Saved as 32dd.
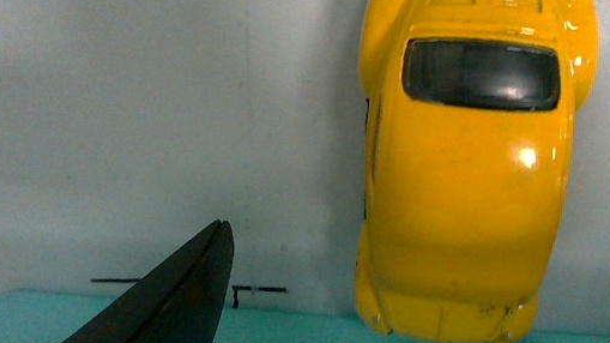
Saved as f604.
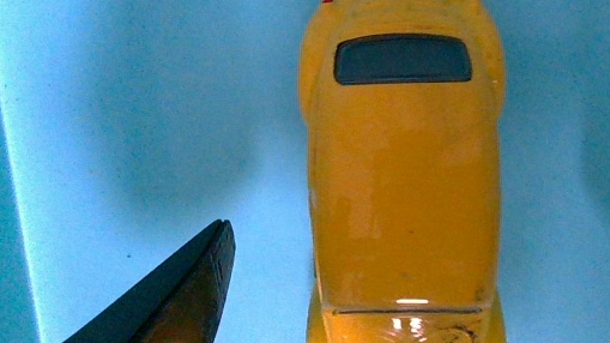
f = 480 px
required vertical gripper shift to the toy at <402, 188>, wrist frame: Up: 2.0 cm
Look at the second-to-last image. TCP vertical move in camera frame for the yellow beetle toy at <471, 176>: Up
